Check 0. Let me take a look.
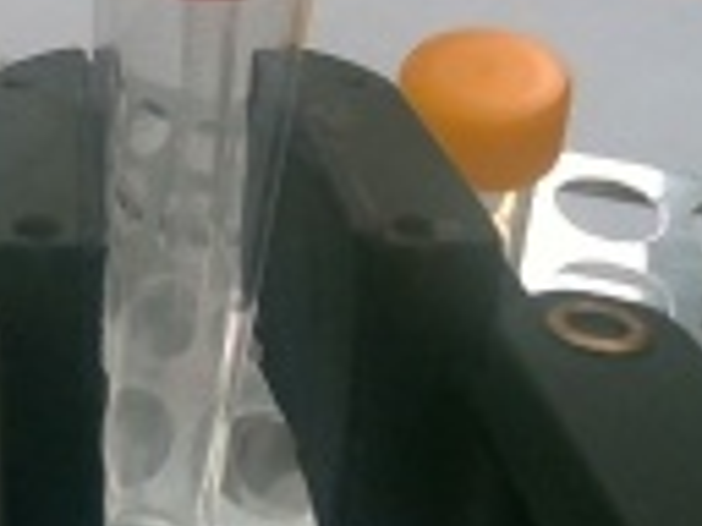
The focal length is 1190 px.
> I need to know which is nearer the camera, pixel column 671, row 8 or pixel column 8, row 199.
Pixel column 8, row 199
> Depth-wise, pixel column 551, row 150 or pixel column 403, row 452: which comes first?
Pixel column 403, row 452
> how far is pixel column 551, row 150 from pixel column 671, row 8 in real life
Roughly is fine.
~29 cm
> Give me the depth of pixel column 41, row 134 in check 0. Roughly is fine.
~9 cm
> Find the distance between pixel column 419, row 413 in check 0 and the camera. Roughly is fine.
~8 cm
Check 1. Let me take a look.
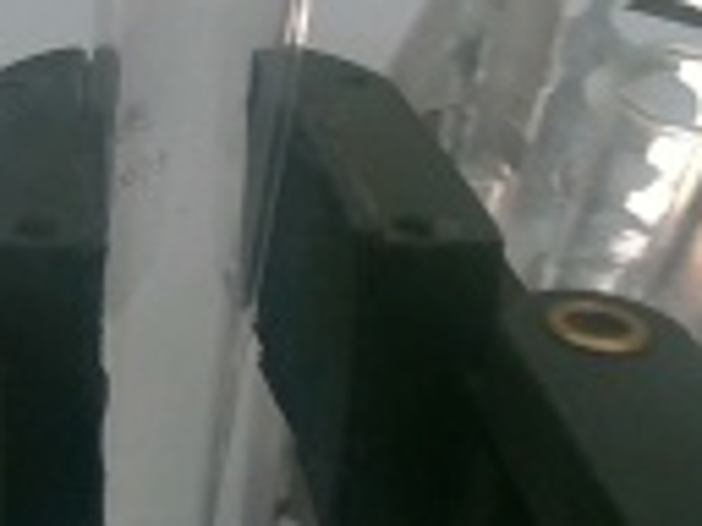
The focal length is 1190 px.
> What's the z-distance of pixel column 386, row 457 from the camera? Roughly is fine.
~8 cm
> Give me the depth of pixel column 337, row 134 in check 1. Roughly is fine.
~9 cm
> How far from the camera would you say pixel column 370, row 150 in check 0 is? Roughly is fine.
~9 cm
